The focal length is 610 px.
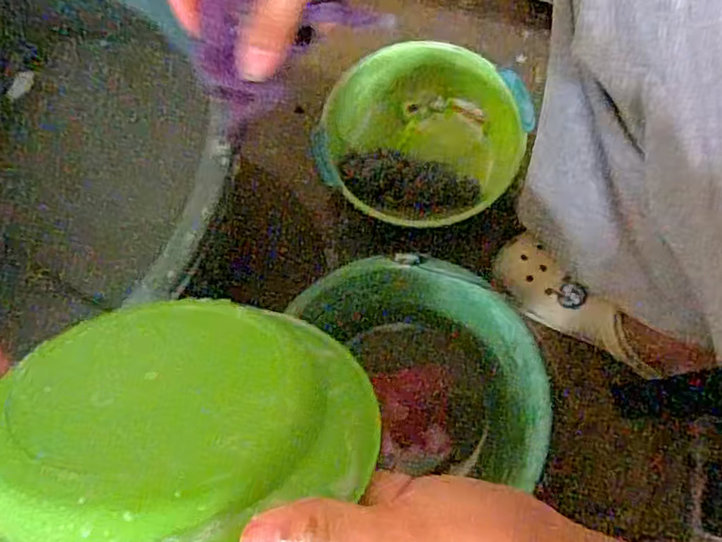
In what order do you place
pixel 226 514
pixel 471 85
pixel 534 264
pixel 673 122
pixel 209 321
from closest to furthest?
pixel 226 514
pixel 209 321
pixel 673 122
pixel 534 264
pixel 471 85

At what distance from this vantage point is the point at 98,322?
33.1 cm

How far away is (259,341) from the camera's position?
33.1cm

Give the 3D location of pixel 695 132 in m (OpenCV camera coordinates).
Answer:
(0.205, -0.084, 0.367)

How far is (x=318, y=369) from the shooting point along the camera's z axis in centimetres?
33.0

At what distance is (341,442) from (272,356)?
0.205ft

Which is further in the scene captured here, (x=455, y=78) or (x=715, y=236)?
(x=455, y=78)

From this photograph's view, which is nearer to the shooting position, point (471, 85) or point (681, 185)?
point (681, 185)

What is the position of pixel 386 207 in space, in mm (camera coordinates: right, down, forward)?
(27, -64, 627)

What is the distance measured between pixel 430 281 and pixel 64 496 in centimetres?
35.4

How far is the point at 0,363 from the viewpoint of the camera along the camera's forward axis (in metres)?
0.550

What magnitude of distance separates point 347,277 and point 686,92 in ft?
0.971

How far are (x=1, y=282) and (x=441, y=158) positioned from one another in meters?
0.454

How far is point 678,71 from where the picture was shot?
361 millimetres

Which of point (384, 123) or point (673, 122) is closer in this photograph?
point (673, 122)

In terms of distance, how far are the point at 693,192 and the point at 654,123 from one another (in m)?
0.052

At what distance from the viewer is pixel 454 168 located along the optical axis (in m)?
0.655

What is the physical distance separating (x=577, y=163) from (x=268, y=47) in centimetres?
29.3

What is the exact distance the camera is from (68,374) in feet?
0.967

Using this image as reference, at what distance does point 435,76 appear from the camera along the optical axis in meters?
0.717

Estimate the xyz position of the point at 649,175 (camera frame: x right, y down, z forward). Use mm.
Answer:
(202, -66, 417)

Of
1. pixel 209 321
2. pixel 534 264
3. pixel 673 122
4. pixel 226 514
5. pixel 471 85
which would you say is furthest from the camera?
pixel 471 85

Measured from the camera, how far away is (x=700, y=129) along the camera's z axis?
363mm
